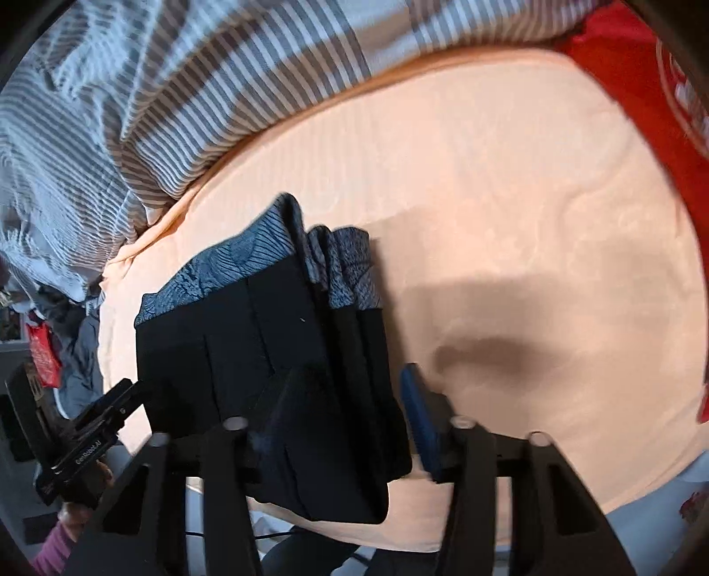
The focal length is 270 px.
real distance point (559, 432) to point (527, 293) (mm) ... 101
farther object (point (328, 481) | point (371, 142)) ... point (371, 142)
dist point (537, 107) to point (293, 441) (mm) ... 311
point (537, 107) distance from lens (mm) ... 147
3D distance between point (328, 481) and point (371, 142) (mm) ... 256
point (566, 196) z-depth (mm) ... 139
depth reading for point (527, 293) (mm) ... 149
